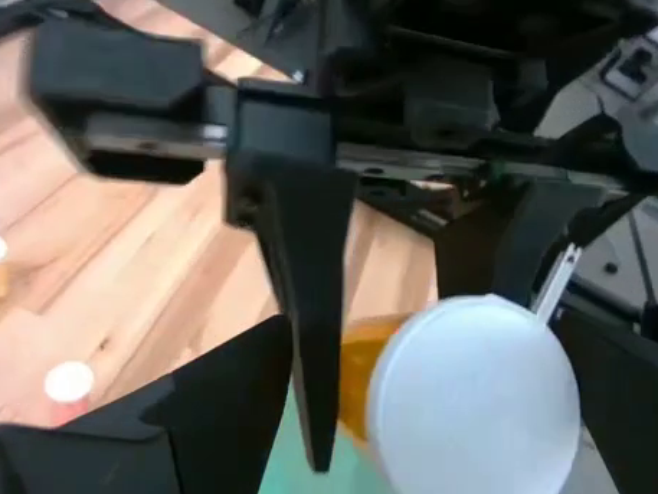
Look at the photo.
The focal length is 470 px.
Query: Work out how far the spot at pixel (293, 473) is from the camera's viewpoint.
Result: The depth is 400 millimeters.
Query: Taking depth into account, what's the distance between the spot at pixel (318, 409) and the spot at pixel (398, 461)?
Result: It's about 36 millimeters.
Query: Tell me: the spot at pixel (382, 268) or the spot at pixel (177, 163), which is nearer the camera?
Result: That would be the spot at pixel (177, 163).
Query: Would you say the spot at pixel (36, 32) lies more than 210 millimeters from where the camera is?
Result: No
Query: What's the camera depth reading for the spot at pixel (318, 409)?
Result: That's 114 millimeters.
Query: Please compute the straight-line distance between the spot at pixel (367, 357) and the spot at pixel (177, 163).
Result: Close to 80 millimeters.
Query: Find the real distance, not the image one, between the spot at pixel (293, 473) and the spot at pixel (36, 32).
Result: 386 millimeters
